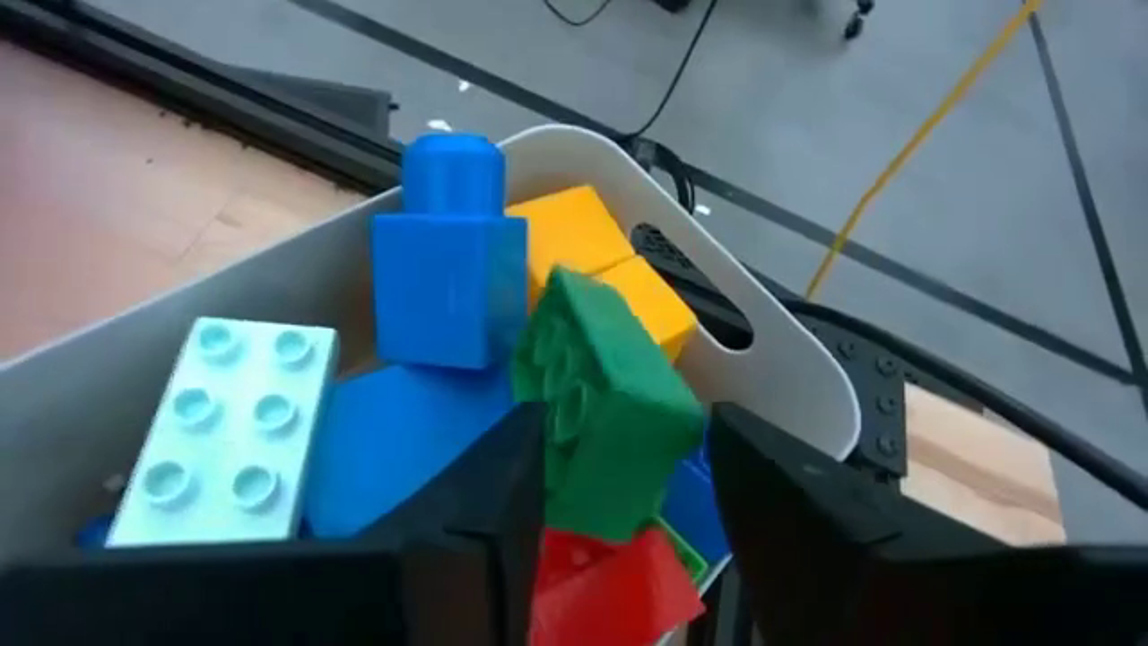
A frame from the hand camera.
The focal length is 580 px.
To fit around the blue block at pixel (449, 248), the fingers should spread 4 cm.
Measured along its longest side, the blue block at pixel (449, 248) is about 6 cm.
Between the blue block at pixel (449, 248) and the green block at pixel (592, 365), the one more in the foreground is the green block.
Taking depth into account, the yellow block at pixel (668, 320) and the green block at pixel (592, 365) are 8 cm apart.
